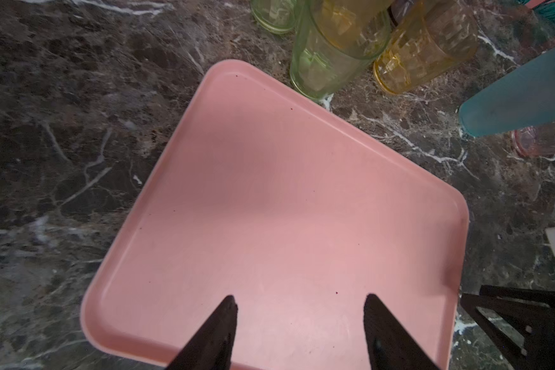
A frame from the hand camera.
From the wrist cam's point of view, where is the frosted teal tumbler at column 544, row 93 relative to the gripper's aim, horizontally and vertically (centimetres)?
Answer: right by 29.3 centimeters, up by 6.4 centimeters
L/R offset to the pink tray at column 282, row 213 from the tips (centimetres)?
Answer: left by 1.5 centimeters
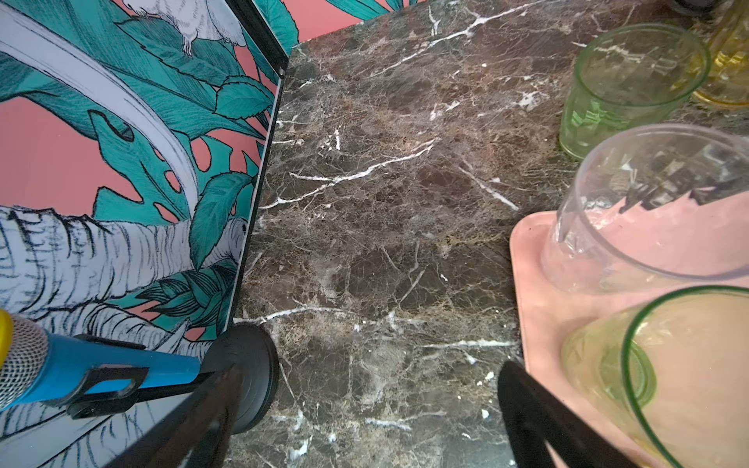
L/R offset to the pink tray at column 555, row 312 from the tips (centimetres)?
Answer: right by 18.1 centimeters
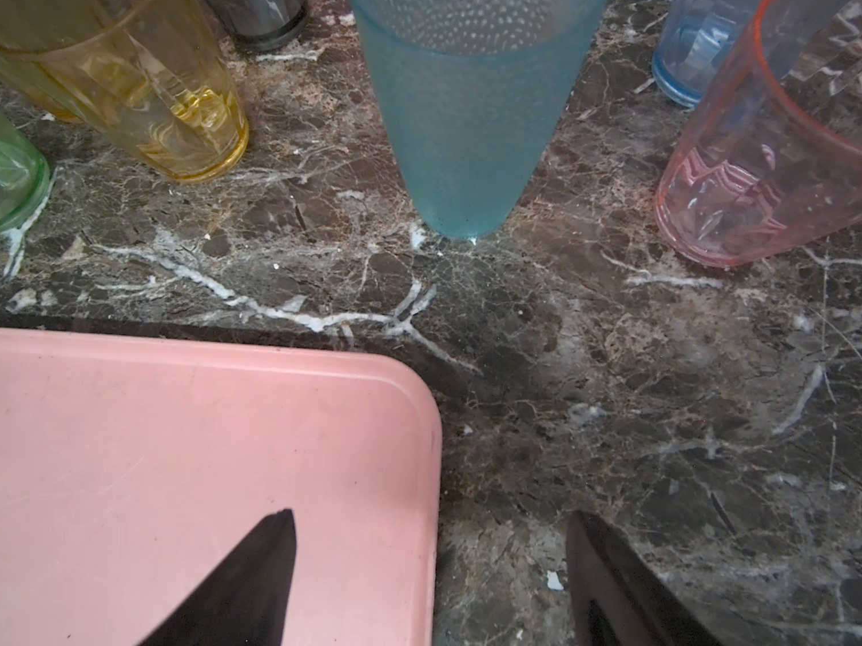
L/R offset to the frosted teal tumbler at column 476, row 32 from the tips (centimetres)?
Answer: right by 1.5 centimeters
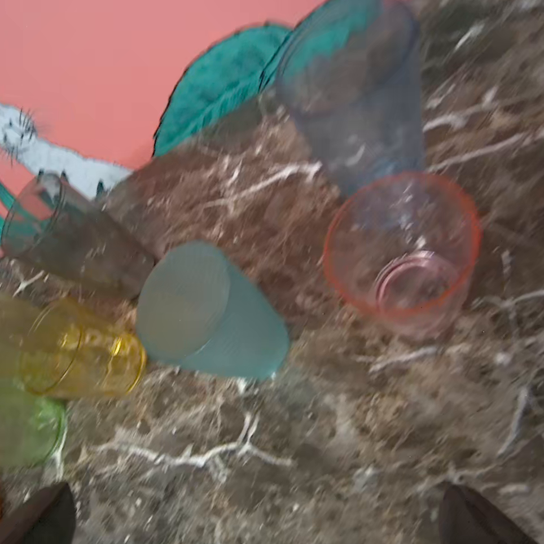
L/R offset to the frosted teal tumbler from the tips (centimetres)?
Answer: left by 2.3 centimeters
